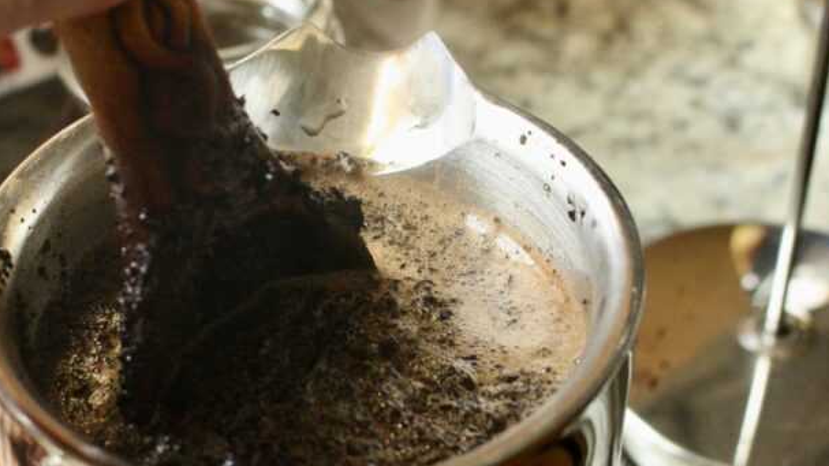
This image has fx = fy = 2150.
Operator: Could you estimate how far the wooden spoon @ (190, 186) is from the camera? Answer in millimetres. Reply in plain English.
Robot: The wooden spoon @ (190, 186) has a depth from the camera of 390 millimetres.
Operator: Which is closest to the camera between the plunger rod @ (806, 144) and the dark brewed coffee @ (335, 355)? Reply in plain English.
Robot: Of the dark brewed coffee @ (335, 355) and the plunger rod @ (806, 144), the one nearer the lens is the dark brewed coffee.
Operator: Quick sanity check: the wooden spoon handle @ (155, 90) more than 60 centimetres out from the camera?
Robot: no
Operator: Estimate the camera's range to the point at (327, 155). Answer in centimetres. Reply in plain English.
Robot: The point at (327, 155) sits 44.1 centimetres from the camera.
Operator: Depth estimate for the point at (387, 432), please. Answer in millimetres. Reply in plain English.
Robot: The point at (387, 432) sits 388 millimetres from the camera.
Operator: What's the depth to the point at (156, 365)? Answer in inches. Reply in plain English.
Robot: From the lens, the point at (156, 365) is about 15.4 inches away.
